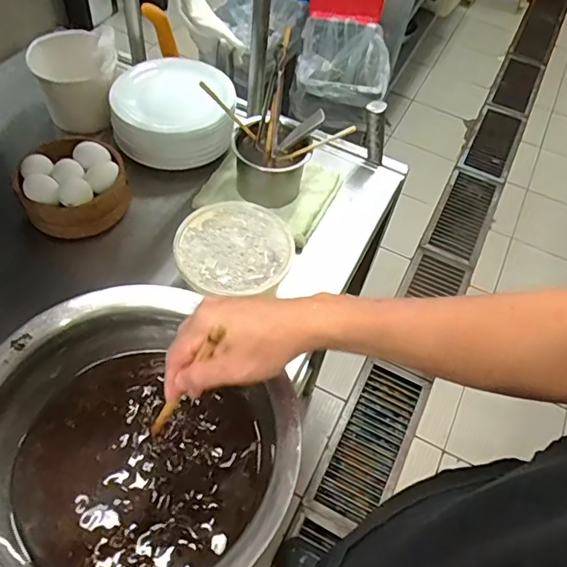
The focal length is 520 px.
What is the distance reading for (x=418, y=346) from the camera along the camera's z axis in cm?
41.3

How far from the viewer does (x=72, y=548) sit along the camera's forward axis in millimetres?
476

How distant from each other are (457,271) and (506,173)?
65.2cm

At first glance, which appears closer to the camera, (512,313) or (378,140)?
(512,313)

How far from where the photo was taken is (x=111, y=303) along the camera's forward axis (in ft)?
1.718

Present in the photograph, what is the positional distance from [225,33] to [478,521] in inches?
30.92

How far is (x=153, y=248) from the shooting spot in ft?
2.491

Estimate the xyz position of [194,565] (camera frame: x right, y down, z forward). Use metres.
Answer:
(-0.082, 0.260, 0.483)

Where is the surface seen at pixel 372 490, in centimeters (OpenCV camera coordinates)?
(24.7, 57.7, 145.5)

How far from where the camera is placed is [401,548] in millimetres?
308

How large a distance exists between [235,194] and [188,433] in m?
0.400

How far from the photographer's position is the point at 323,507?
1.385 m

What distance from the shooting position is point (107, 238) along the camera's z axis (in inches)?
29.98

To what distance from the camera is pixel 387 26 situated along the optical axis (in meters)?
1.779

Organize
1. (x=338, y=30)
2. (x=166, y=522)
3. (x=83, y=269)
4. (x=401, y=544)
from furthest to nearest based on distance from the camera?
1. (x=338, y=30)
2. (x=83, y=269)
3. (x=166, y=522)
4. (x=401, y=544)

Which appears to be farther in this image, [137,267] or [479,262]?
[479,262]

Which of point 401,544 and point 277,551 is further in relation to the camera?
point 277,551

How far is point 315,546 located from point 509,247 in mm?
1315

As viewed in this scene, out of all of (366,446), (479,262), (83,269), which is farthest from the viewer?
(479,262)

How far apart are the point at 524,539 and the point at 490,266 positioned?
69.41 inches

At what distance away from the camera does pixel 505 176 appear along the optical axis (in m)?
2.224

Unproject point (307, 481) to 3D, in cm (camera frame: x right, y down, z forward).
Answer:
(6.6, 53.7, 142.1)

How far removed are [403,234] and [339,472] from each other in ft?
2.920
